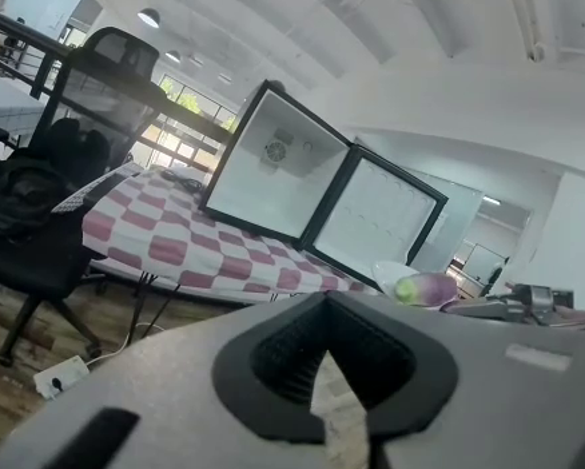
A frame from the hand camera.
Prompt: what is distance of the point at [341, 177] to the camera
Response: About 0.73 meters

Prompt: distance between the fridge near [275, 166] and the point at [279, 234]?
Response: About 0.32 meters

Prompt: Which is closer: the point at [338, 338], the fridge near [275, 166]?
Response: The point at [338, 338]

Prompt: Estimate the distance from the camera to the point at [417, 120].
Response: About 2.15 meters

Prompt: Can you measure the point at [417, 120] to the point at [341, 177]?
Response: About 2.46 meters

